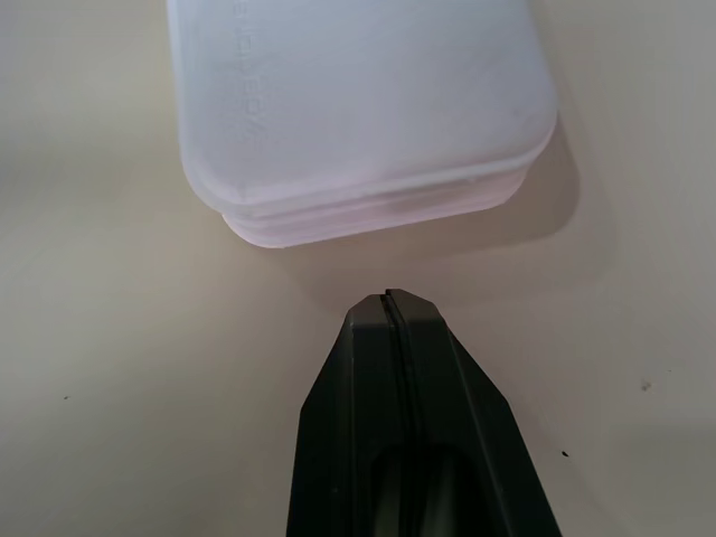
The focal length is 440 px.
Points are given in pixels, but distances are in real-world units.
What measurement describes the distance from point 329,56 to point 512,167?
0.160 ft

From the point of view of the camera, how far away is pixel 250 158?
9.6cm

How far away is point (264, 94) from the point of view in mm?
100

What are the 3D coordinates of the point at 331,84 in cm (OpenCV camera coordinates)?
(-0.5, -4.1, 10.0)

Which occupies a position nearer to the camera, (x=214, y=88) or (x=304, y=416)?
(x=304, y=416)

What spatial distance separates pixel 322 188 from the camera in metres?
0.10

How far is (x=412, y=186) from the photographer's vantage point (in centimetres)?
9.6

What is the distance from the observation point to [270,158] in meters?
0.10

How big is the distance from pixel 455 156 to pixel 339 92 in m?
0.03

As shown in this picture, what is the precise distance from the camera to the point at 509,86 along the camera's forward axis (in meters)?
0.10

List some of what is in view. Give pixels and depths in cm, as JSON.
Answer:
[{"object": "box", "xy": [358, 101], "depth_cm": 9.9}]

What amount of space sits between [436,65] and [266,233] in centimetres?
5.6

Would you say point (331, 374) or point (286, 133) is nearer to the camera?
point (331, 374)

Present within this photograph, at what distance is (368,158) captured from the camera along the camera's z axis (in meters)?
0.10

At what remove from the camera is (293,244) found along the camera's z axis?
4.61 inches

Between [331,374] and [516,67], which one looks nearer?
[331,374]

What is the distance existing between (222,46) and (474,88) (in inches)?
2.36

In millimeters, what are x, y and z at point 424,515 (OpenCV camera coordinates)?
(10, 35, 62)
